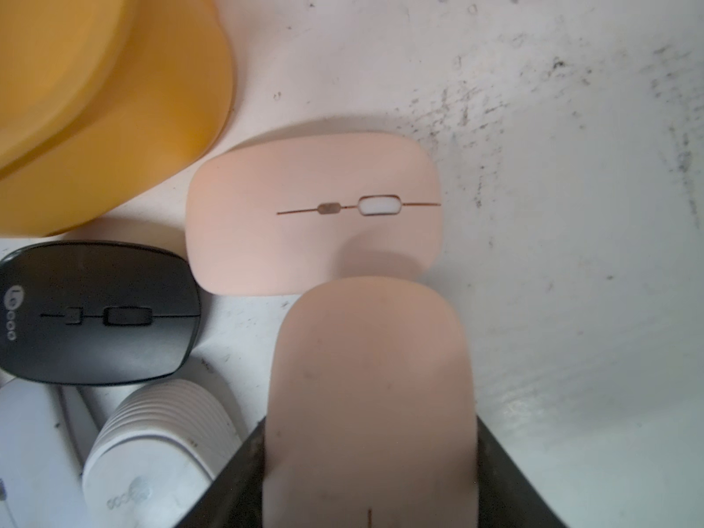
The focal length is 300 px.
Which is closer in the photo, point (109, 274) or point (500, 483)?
point (500, 483)

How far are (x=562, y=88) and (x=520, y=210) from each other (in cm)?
4.9

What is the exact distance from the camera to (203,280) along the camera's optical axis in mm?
127

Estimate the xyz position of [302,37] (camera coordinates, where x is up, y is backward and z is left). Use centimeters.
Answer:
(9.8, -13.8, 2.3)

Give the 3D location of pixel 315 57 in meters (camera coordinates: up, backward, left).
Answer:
(0.088, -0.136, 0.016)

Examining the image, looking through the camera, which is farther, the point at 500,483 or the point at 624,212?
the point at 624,212

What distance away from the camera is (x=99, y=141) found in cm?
10.3

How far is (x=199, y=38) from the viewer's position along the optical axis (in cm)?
10.8

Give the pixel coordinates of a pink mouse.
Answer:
[369, 366]

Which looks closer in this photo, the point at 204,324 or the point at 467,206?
the point at 467,206

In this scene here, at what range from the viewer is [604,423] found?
0.109 m

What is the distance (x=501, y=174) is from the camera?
118mm

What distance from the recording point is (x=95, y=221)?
157 mm

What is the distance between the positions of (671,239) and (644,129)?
0.041 metres

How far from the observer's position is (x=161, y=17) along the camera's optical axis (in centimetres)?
9.0

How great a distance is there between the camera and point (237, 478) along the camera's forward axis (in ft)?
0.237

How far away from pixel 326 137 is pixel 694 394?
0.164 m

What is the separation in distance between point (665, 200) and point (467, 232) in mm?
74
